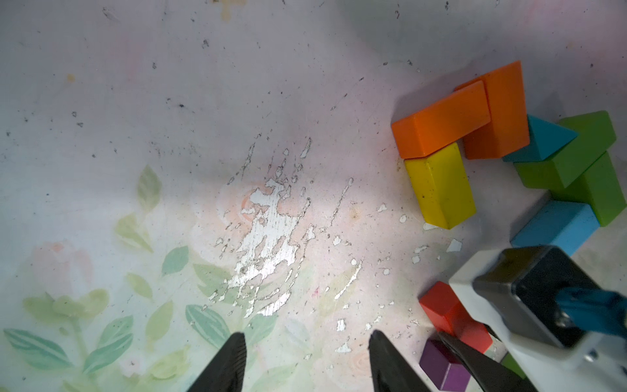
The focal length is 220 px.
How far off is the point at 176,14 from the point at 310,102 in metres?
0.102

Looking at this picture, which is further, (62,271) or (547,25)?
(547,25)

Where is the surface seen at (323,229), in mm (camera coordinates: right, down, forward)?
(13, 19, 186)

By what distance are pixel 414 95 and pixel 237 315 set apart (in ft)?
0.742

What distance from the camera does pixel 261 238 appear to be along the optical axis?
0.179 m

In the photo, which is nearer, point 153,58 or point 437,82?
point 153,58

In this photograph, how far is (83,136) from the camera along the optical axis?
14.8 cm

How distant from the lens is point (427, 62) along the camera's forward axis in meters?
0.178

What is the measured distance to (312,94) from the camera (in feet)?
0.549

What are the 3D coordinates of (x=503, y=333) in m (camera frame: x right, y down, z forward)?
(0.133, 0.081, 0.149)

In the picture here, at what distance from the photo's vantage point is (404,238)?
200 mm

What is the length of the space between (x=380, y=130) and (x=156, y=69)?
168mm

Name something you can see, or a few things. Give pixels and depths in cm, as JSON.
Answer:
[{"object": "yellow brick", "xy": [440, 186], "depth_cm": 16.7}, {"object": "teal triangle", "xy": [542, 139], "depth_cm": 17.4}, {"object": "purple cube", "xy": [441, 369], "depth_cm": 20.4}, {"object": "red brick", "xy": [447, 312], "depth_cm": 18.9}, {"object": "light-blue brick", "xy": [556, 223], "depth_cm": 20.1}]

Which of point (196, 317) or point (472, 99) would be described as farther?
point (196, 317)

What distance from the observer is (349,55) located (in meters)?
0.167

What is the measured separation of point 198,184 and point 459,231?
0.770 ft

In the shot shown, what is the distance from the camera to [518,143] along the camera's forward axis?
0.563ft

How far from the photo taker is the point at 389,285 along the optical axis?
206 mm
